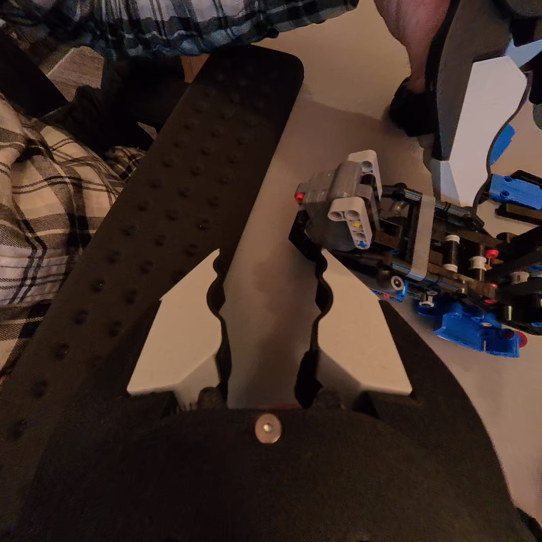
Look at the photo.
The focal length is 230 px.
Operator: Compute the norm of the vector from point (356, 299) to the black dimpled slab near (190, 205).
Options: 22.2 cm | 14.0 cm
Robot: 14.0 cm
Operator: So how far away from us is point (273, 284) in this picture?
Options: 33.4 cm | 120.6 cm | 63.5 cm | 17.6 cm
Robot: 17.6 cm
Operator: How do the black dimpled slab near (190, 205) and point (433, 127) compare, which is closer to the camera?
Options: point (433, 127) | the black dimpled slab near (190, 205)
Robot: point (433, 127)
